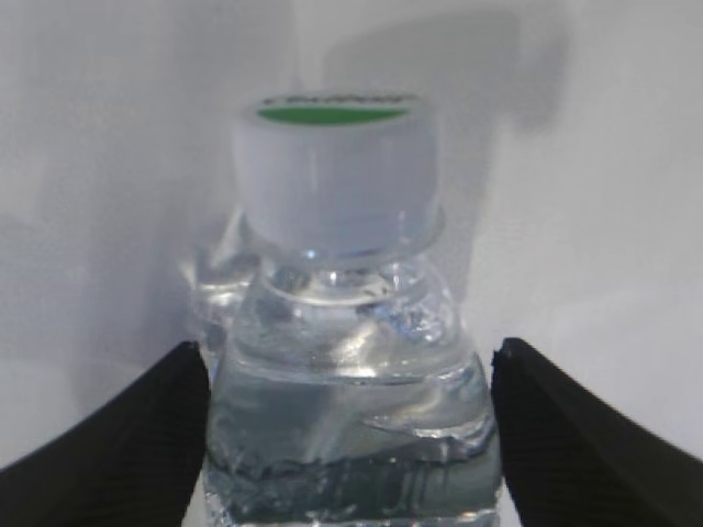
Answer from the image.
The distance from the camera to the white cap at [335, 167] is 11.4 centimetres.
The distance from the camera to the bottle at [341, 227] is 11.9 centimetres.
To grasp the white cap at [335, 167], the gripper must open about 4.4 centimetres.
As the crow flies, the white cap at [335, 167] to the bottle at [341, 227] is 1.4 centimetres.
